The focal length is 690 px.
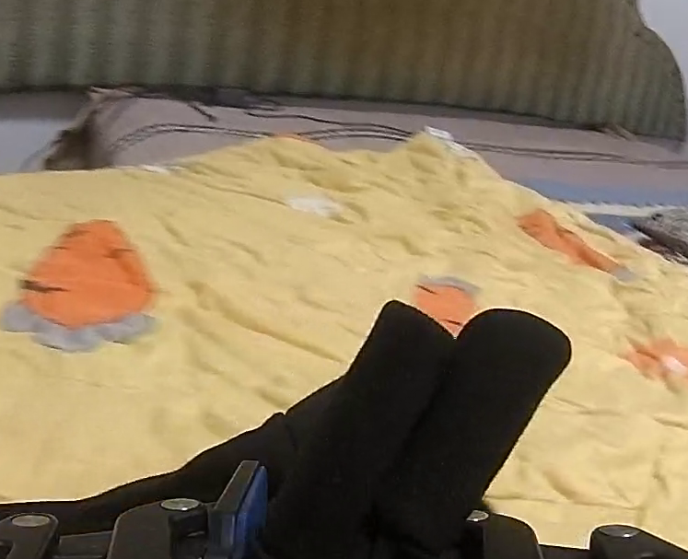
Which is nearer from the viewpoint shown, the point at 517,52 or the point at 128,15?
the point at 128,15

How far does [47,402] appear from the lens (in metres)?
0.33

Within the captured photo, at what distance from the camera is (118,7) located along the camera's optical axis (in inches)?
48.16

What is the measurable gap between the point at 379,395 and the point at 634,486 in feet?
0.96

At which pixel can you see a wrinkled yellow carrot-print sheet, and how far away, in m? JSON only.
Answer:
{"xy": [250, 274], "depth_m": 0.517}

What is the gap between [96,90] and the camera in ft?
4.06

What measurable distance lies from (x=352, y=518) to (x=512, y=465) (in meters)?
0.26

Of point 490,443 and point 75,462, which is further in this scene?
point 75,462

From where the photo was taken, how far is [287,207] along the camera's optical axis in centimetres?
66.9

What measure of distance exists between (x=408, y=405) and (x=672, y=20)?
219.8 cm

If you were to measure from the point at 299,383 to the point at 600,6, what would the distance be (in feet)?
5.60

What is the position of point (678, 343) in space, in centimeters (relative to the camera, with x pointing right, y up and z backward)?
(28.5, -5.2, -53.0)

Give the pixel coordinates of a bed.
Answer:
(588,153)

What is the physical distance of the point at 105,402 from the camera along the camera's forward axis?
1.117ft

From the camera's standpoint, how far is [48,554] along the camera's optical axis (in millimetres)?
82

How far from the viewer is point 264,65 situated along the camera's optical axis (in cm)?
140.5

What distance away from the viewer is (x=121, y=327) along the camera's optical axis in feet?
1.37

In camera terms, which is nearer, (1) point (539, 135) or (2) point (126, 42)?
(2) point (126, 42)

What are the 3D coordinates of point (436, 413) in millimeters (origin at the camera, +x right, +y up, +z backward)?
(14, -21, -103)
